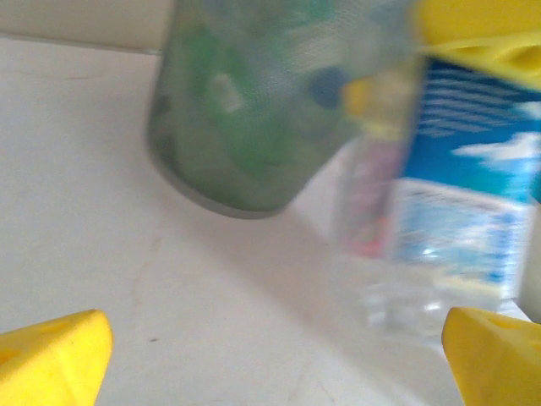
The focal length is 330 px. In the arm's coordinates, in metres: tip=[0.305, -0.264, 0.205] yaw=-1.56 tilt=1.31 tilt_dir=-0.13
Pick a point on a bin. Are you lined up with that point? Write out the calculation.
Bin: pixel (254, 111)
Going straight down, the gripper lands: below the picture
Error right in the picture ≈ 0.005 m
Error up in the picture ≈ 0.205 m
Picture right, in the arm's axes = (cos(yaw), sin(yaw)) = (cos(-1.56), sin(-1.56)) = (0.011, -1.000)
Picture up, in the arm's axes = (-sin(yaw), cos(yaw)) = (1.000, 0.011)
Move = error right · picture right + error up · picture up = 0.005 · (0.011, -1.000) + 0.205 · (1.000, 0.011) = (0.205, -0.003) m
Goal = tip + move = (0.305, -0.264) + (0.205, -0.003) = (0.510, -0.267) m
Distance to move = √(0.205² + (-0.003)²) = 0.205 m
Lined up (within 0.02 m)? 0.205 ≥ 0.02, so no
